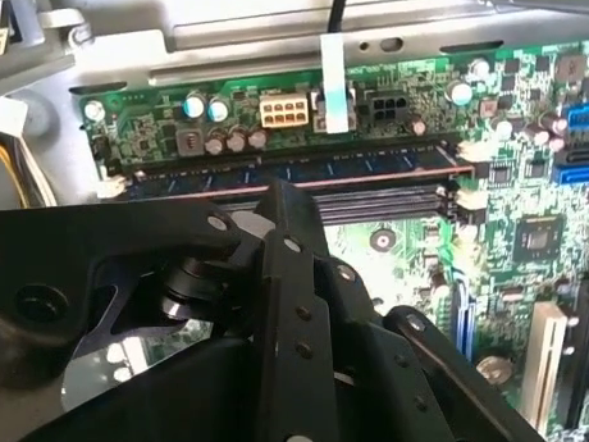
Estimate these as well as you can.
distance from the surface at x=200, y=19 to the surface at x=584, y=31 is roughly six inches
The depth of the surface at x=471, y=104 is eight inches.
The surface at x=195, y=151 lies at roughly eight inches from the camera.
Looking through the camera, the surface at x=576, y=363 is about ten inches away.
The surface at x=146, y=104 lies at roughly eight inches from the camera.
